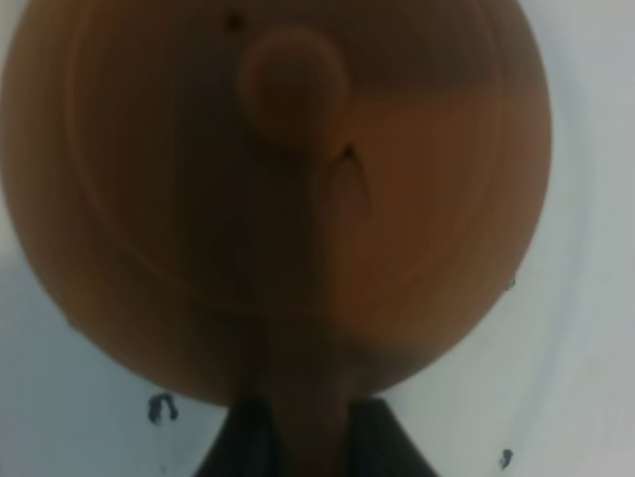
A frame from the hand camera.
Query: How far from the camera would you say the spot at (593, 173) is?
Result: 32.5 centimetres
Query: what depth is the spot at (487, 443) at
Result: 32.3 centimetres
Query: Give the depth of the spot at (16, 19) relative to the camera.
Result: 17.6 centimetres
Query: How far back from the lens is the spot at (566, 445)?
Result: 35.7 centimetres
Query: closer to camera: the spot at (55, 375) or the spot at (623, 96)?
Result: the spot at (55, 375)
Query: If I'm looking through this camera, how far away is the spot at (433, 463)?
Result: 30.6 centimetres
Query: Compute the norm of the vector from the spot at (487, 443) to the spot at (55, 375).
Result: 18.4 centimetres
